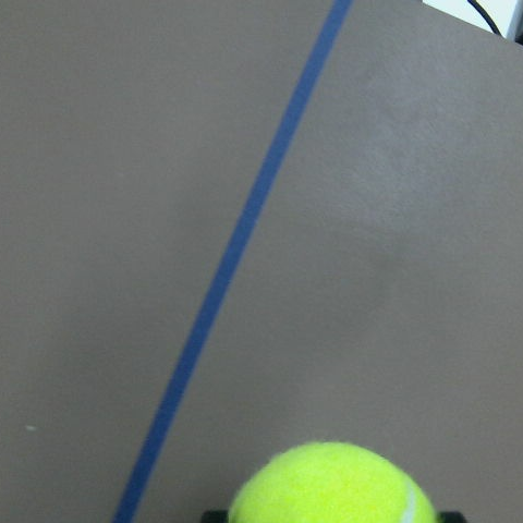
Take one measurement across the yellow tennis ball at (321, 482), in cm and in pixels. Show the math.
True size ~ 4.8 cm
Endpoints: (247, 482), (414, 482)
Apparent size = 414 - 247 = 167 px
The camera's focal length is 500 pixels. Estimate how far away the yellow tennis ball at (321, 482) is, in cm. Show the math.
Depth = focal length * true size / apparent size = 500 * 4.8 / 167 = 14.4 cm
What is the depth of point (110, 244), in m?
0.29
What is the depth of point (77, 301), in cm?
28.9
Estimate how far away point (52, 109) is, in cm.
30.1
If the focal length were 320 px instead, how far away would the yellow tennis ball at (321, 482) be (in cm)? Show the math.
Depth = focal length * true size / apparent size = 320 * 4.8 / 167 = 9.2 cm
